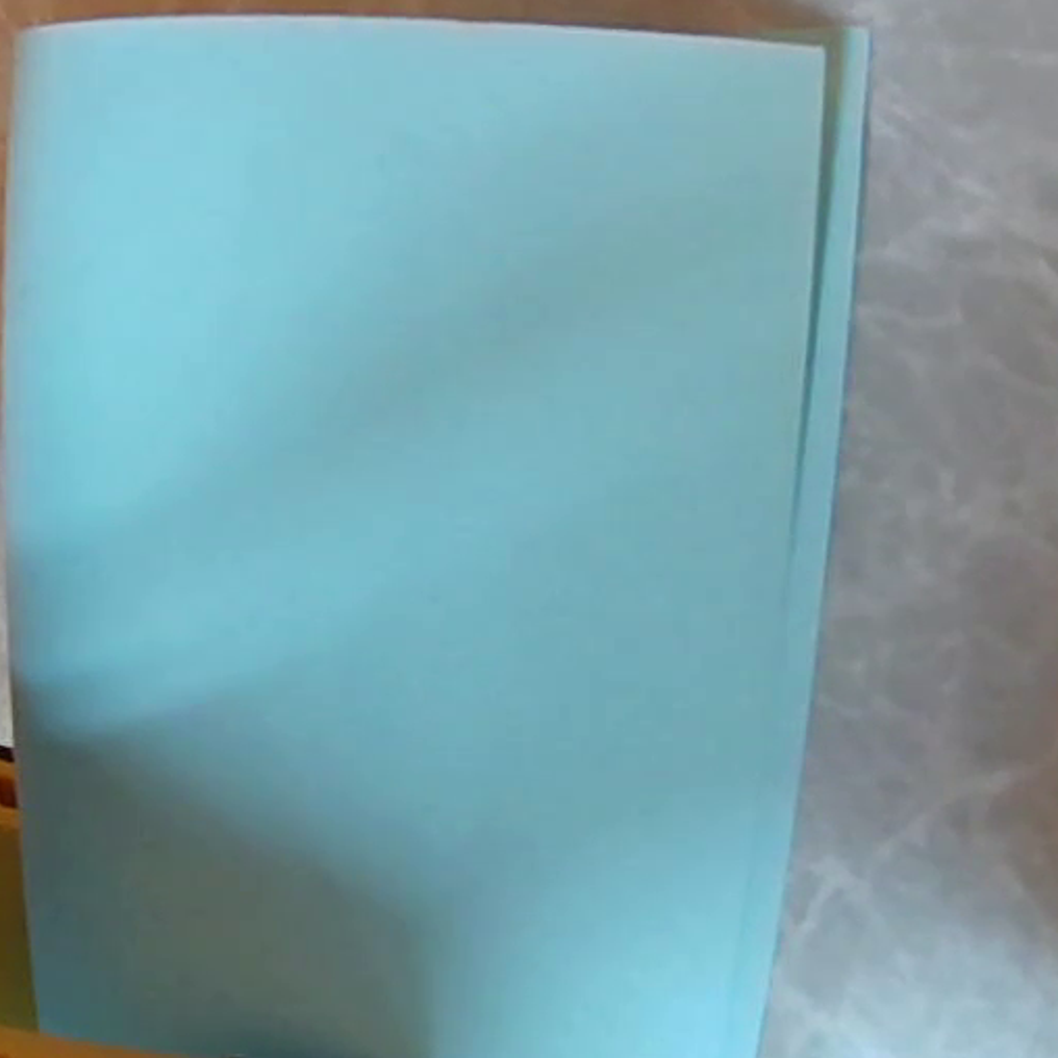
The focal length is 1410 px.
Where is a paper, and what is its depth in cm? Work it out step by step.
Position in the image: (425, 363)
Opposite edges: (13, 574), (816, 621)
Apparent size = sqrt((816 - 13)^2 + (621 - 574)^2) = 804 px
True size ≈ 7.5 cm
Distance = focal length * true size / apparent size = 1410 * 7.5 / 804 = 13.2 cm
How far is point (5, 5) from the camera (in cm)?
24.5
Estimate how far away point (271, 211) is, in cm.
12.0
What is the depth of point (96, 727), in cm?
13.0
